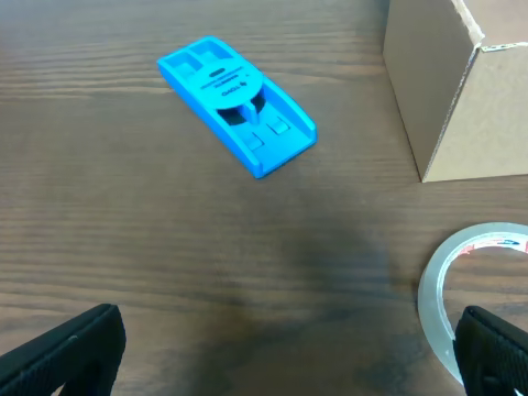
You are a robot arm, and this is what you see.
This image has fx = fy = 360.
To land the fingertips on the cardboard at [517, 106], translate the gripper 114 millimeters right, 36 millimeters up and 106 millimeters forward.
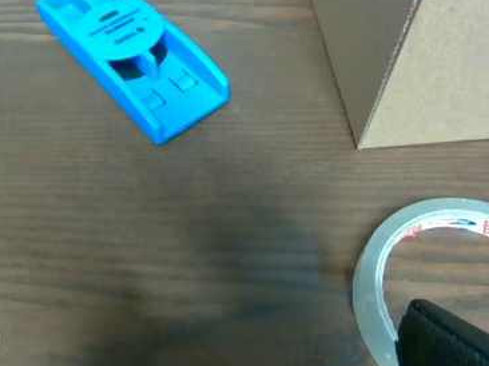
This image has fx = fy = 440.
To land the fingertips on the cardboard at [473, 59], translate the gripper 115 millimeters right, 35 millimeters up and 107 millimeters forward.
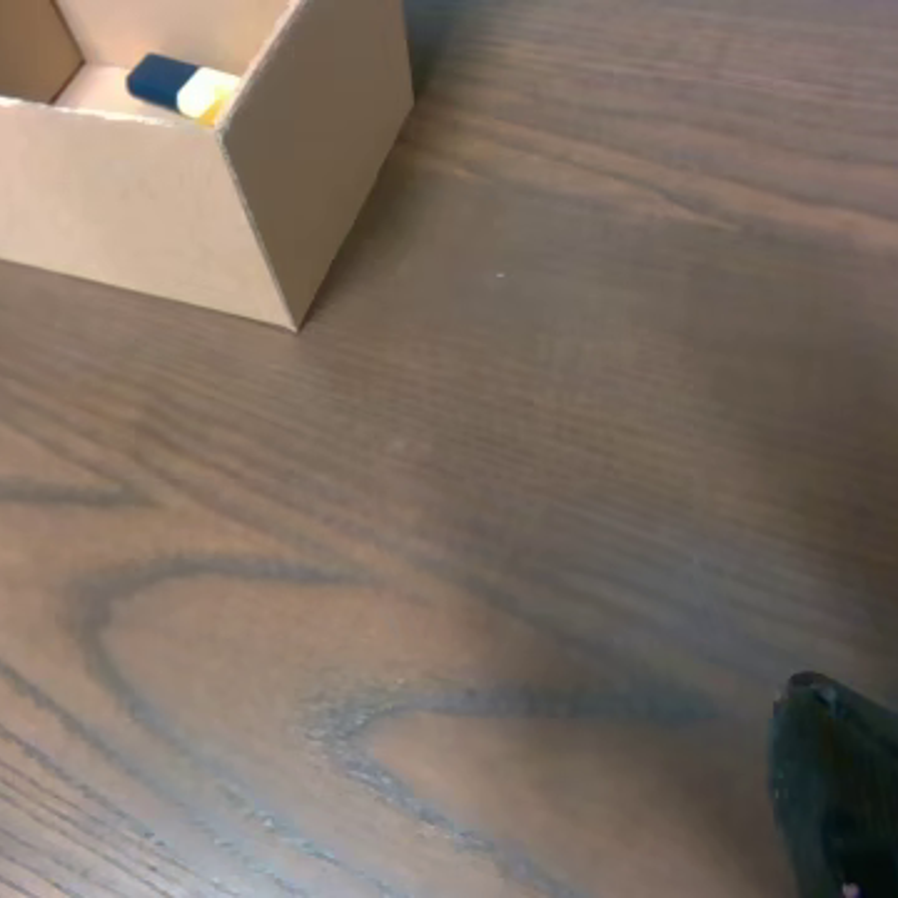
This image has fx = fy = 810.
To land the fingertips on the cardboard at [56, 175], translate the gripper 111 millimeters left, 40 millimeters up and 225 millimeters forward.
